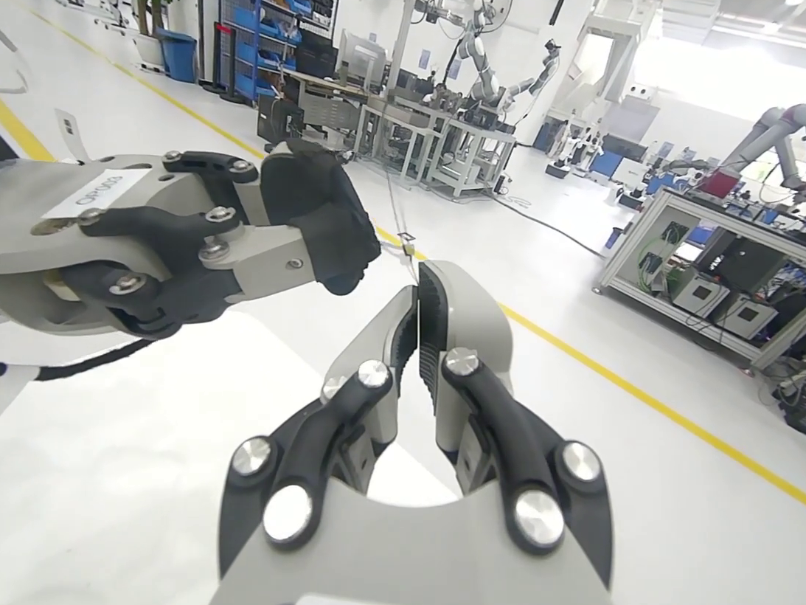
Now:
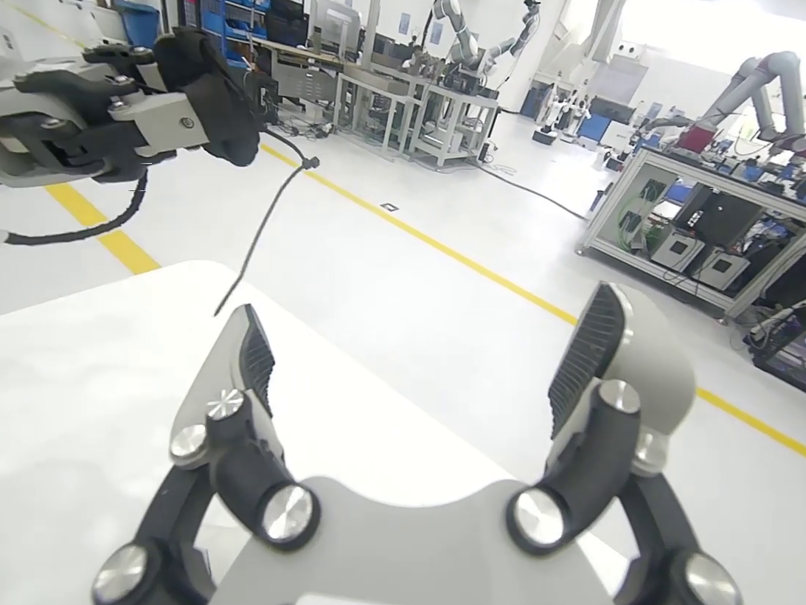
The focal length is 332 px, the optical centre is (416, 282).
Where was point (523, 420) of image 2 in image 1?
hidden
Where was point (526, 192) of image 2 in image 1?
[541, 225]
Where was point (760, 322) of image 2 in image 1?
[791, 376]
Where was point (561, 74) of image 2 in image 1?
[575, 111]
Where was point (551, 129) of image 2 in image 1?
[565, 163]
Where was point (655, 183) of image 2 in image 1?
[677, 226]
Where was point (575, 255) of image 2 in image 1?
[593, 294]
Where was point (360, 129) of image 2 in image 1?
[379, 157]
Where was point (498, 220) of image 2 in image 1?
[514, 254]
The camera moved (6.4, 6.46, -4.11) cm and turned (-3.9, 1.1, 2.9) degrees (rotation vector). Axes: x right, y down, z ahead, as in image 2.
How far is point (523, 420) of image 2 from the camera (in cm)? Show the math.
Match in image 1: hidden, so can't triangulate
Depth by eye: about 135.6 cm
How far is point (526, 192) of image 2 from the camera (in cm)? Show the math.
Match in image 1: (541, 225)
Lens distortion: small
With the camera's turn undone = (541, 225) rotated by (3.9, -1.1, -2.9) degrees = (532, 196)
Shift in x = 532 - 526 = 6 px, too small to triangulate
Depth by eye: about 406.9 cm
